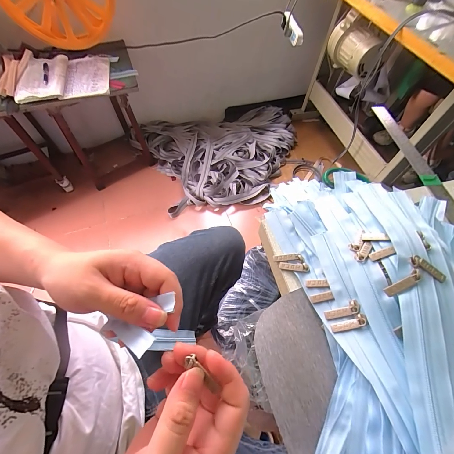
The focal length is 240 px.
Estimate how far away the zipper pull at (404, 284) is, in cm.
25.1
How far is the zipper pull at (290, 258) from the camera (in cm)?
32.6
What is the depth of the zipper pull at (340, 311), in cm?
27.3
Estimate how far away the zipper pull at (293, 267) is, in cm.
31.9
